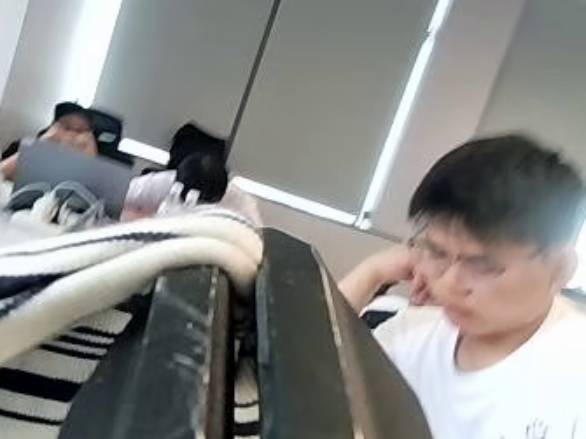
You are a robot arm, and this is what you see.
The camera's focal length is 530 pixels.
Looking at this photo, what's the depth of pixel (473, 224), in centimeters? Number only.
69.4
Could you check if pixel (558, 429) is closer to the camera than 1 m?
yep
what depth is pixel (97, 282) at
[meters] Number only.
0.073
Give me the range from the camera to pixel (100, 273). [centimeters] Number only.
7.3
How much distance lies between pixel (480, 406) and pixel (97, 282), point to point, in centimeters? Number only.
78.1
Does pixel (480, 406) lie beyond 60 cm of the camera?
yep
